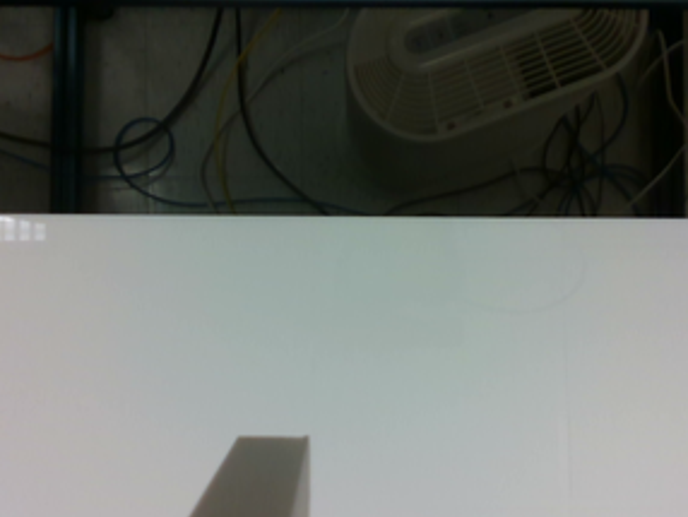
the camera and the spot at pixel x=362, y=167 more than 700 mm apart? yep
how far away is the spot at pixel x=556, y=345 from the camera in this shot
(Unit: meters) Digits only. 0.450
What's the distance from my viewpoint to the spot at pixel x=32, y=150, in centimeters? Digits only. 143.8
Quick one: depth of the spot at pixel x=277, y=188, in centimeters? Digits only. 142.0
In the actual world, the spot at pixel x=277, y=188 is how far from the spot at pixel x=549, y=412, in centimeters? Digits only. 102.9
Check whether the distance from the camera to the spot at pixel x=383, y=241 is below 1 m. yep
